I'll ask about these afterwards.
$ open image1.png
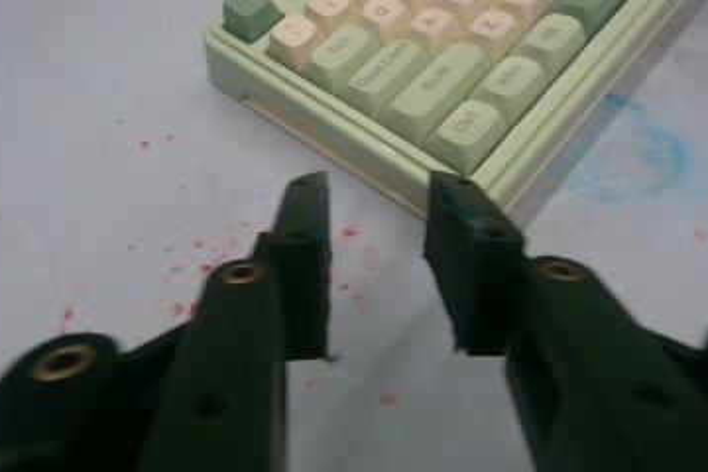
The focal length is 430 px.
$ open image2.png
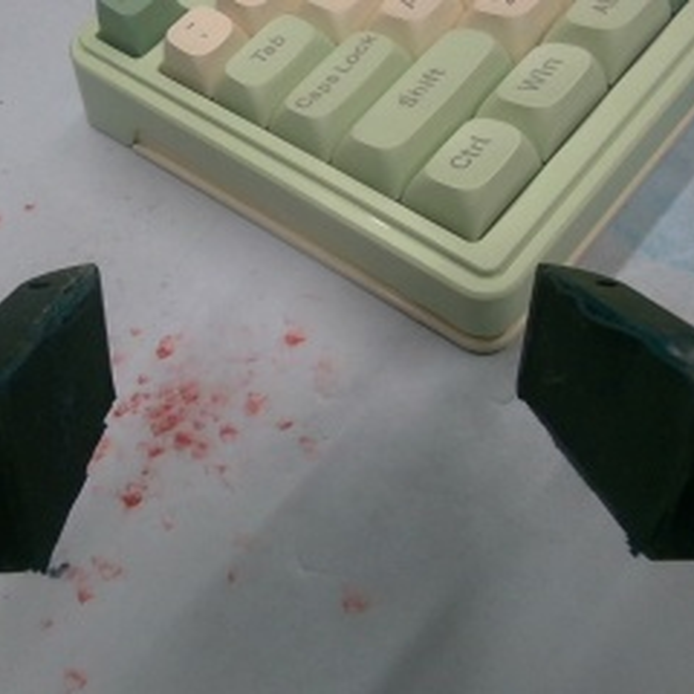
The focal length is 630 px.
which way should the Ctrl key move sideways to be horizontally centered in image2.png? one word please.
left
